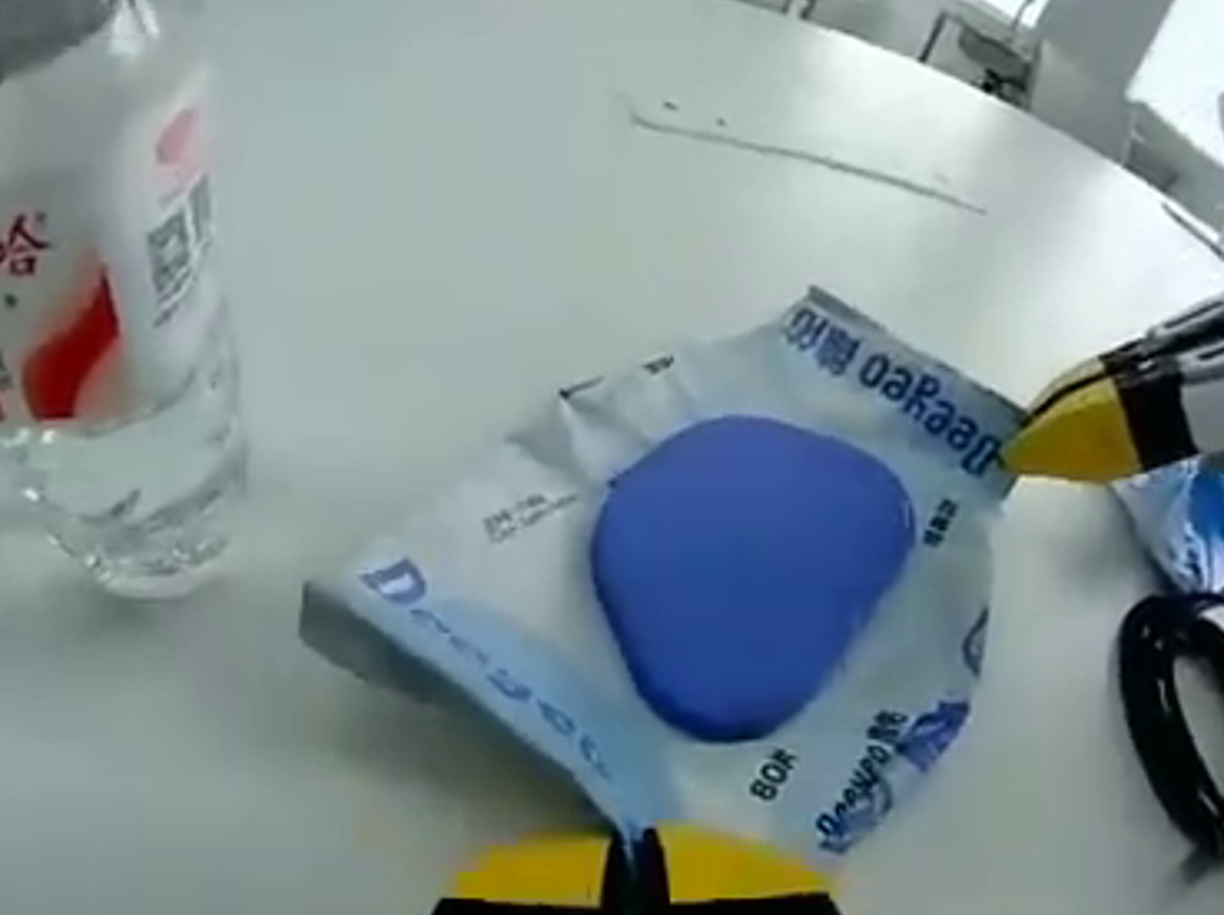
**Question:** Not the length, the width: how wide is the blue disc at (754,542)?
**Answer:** 2.8 in

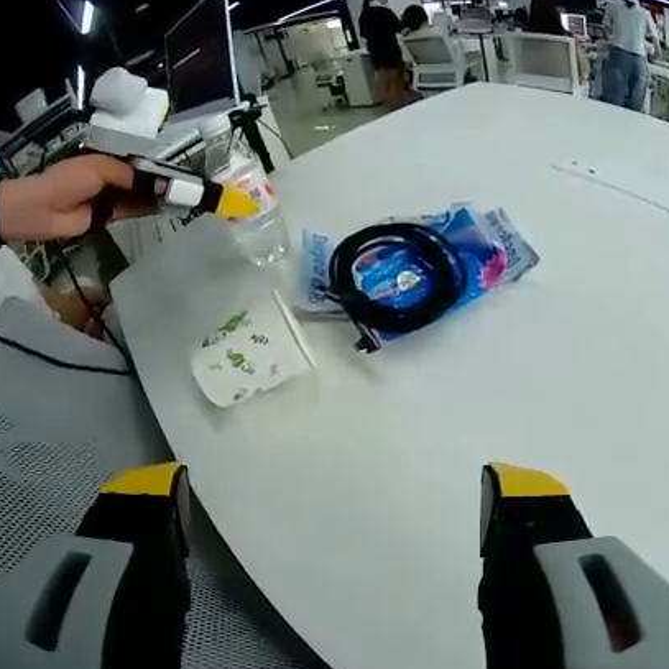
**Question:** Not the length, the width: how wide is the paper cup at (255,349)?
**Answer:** 2.3 in

